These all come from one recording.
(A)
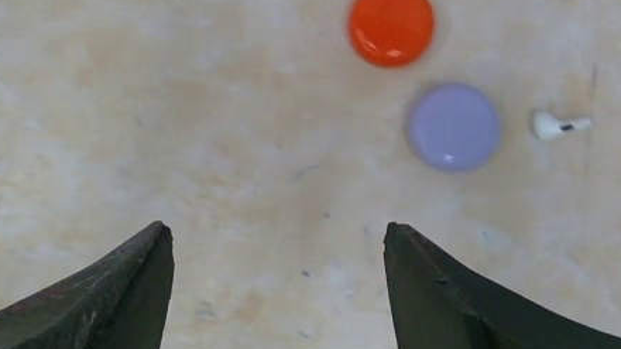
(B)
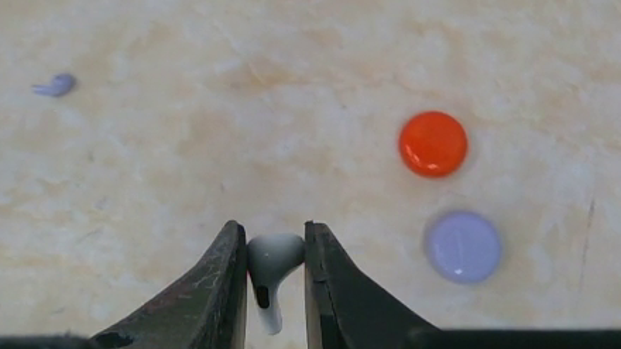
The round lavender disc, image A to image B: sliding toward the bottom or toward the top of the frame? toward the bottom
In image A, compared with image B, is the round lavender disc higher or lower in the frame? higher
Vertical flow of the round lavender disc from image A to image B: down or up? down
